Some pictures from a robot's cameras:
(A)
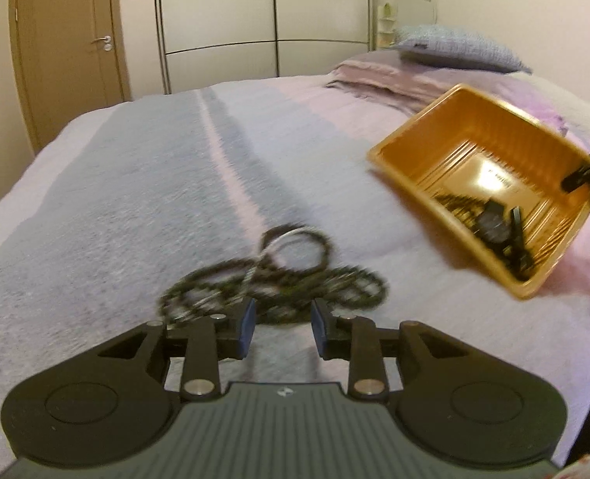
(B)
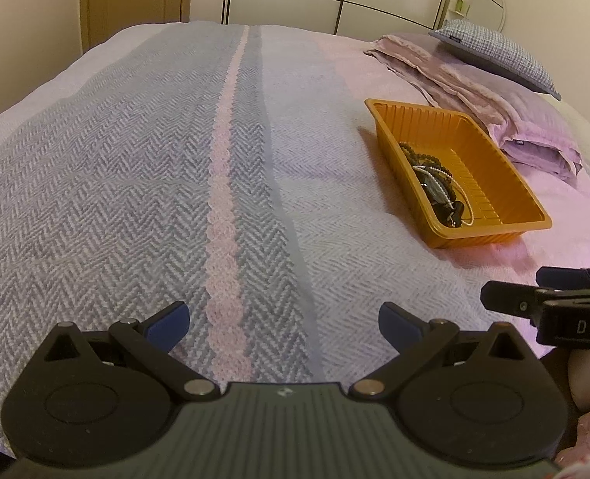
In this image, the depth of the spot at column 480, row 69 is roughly 0.566 meters.
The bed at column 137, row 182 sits 0.246 meters from the camera.
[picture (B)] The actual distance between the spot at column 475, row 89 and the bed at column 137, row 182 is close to 0.714 meters.
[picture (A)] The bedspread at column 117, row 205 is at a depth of 0.289 meters.
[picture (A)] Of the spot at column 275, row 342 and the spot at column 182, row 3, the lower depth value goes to the spot at column 275, row 342.
